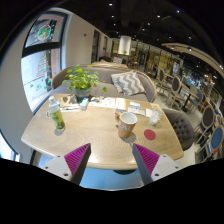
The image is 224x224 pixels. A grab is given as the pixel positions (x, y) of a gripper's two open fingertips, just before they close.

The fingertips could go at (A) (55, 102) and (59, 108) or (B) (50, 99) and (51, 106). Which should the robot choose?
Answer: B

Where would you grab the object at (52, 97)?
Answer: [[46, 107], [59, 99]]

